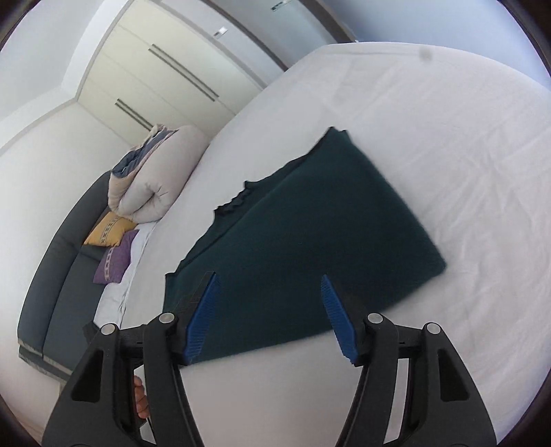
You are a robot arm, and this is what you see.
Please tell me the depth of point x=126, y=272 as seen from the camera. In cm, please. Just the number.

123.2

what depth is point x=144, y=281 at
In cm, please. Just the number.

94.2

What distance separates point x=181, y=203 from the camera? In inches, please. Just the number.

45.5

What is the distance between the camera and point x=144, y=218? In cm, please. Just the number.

133.5

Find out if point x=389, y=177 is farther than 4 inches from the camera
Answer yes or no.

yes

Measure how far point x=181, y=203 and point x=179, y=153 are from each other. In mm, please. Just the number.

480

